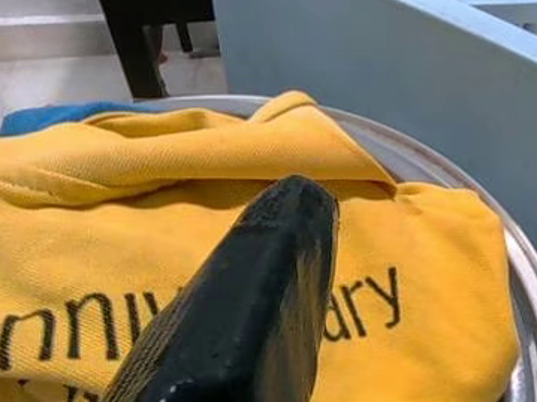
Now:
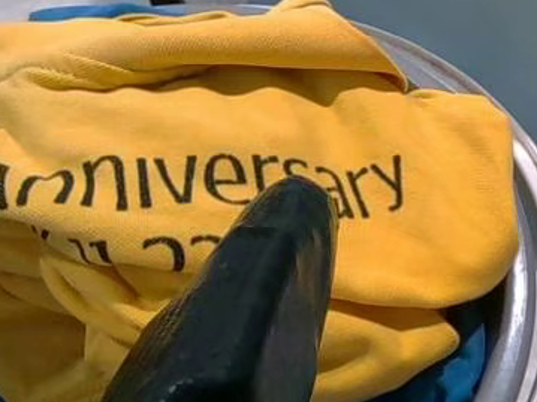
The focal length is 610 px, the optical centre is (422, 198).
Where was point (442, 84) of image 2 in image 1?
[428, 174]
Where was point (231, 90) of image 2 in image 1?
[220, 203]
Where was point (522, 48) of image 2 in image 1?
[506, 136]
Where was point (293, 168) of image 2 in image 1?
hidden
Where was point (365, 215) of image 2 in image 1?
[362, 334]
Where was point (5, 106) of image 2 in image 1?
out of view
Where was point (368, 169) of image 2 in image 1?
[363, 282]
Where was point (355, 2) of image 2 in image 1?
[336, 90]
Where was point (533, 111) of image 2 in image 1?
[518, 196]
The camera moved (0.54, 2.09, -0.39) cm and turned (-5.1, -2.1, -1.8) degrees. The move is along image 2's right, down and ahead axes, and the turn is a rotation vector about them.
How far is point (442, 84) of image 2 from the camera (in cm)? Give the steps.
In image 1: (428, 174)
Lens distortion: small
With the camera's turn undone = (428, 174) rotated by (5.1, 2.1, 1.8) degrees = (452, 120)
Disparity in y = 120 − 84 = 36 px
Pixels from centre = 120 − 198 = -78 px
Depth = (focal length × move down − pixels from centre × move ahead) / disparity = (610 × 2.09 − (-78) × (-0.39)) / 36 = (1274.9 − 30.42) / 36 = 1244.48 / 36 = 34.6 cm
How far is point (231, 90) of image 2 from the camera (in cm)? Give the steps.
In image 1: (220, 203)
Lens distortion: small
With the camera's turn undone = (220, 203) rotated by (5.1, 2.1, 1.8) degrees = (245, 143)
Disparity in y = 143 − 90 = 53 px
Pixels from centre = 143 − 198 = -55 px
Depth = (focal length × move down − pixels from centre × move ahead) / disparity = (610 × 2.09 − (-55) × (-0.39)) / 53 = (1274.9 − 21.45) / 53 = 1253.45 / 53 = 23.7 cm
